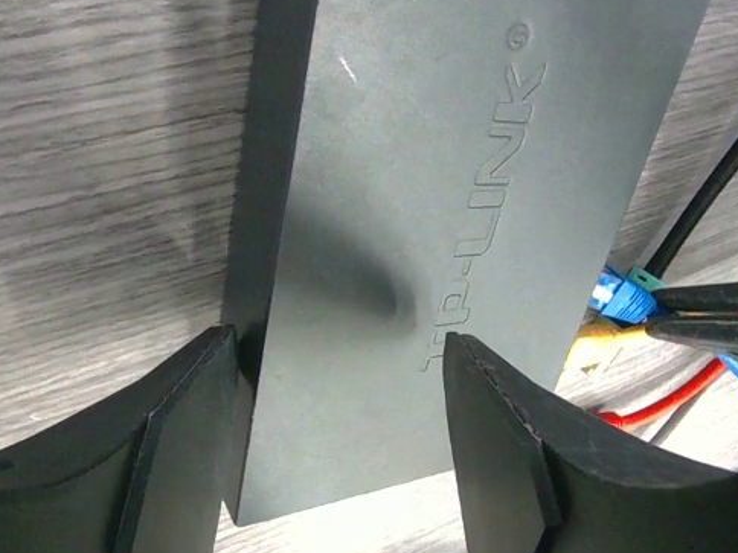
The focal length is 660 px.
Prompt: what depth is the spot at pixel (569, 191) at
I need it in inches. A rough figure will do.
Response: 6

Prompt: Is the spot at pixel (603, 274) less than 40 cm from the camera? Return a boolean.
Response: True

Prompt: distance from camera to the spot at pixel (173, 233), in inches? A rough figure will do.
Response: 6

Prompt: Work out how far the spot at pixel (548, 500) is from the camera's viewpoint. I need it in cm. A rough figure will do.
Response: 7

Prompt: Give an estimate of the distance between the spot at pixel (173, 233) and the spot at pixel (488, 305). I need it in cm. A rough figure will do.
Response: 8

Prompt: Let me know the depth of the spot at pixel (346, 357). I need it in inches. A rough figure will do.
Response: 6

